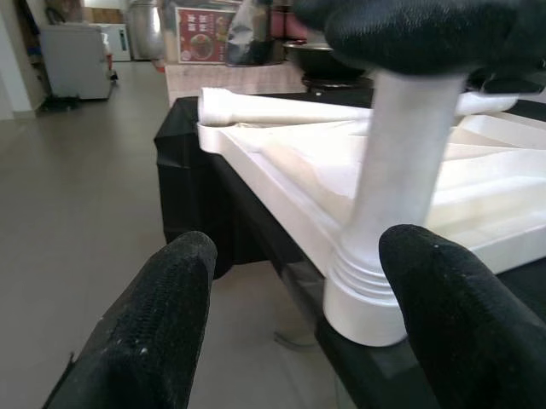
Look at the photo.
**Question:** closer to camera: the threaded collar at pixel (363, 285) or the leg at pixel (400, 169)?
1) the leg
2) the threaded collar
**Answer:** 1

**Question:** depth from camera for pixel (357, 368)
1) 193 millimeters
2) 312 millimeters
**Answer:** 1

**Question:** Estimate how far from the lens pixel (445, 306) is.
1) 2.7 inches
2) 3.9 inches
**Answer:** 1

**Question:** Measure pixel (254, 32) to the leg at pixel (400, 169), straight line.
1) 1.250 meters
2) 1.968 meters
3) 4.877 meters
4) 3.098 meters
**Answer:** 1

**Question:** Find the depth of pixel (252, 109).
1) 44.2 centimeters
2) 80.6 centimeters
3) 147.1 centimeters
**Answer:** 1

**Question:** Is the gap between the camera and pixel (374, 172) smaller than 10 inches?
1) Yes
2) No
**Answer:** 1

